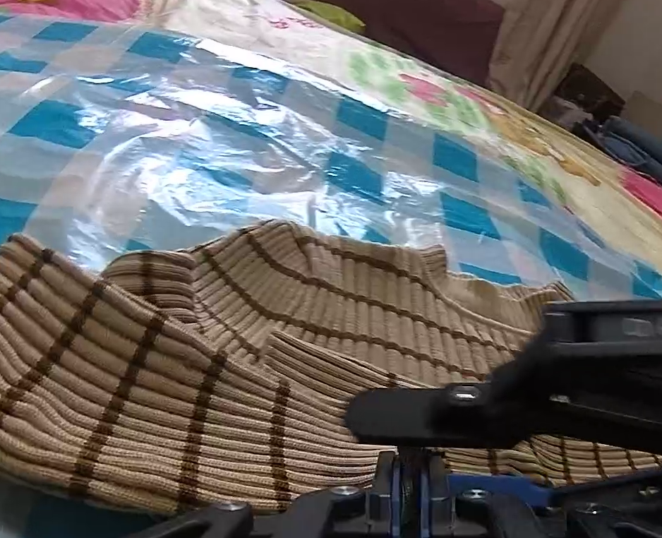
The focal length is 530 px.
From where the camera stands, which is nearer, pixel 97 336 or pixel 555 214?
pixel 97 336

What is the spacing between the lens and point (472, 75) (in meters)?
2.083

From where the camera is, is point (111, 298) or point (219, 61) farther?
point (219, 61)

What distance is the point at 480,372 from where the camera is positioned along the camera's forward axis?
0.288 metres

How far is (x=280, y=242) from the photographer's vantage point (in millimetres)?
290

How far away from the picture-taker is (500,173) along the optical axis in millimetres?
589

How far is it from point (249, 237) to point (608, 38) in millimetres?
2506

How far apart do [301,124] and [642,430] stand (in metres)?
0.416

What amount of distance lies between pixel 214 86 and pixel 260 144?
11.0cm

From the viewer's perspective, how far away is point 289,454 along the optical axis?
173mm

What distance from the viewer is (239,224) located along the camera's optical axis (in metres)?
0.310

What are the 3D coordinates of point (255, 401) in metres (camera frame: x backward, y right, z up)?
(-0.184, -0.028, -0.047)

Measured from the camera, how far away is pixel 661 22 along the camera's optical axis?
1922mm

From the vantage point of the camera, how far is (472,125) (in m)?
0.822

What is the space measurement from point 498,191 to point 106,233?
1.427 ft

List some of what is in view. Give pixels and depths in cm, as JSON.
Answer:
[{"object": "checked plastic sheet", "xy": [236, 149], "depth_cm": 38.9}]

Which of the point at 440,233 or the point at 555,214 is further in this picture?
the point at 555,214

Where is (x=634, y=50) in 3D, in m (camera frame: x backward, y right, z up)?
(-2.078, 1.396, 1.117)
